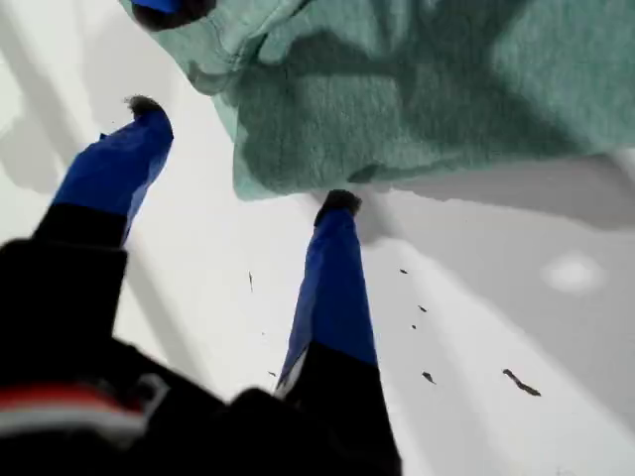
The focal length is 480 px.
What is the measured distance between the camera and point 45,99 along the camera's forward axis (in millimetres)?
261

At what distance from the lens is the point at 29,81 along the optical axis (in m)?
0.262
